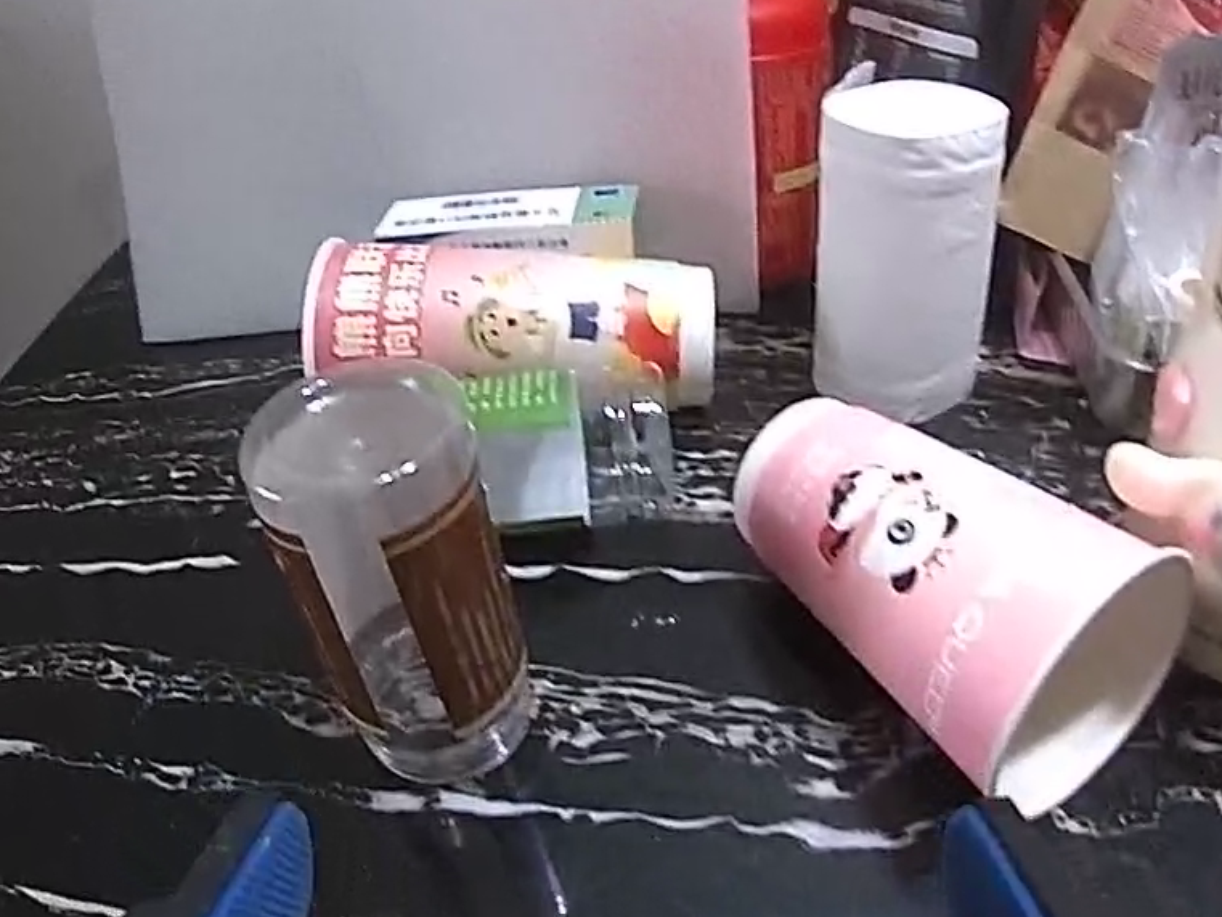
Suppose the image is mirrored across its vertical midline. Is the pink paper cup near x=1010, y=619 then right or left of centre?
Left
With columns numbered from the left edge, is the column shift that would bring the pink paper cup to the centre negative or positive?
Negative
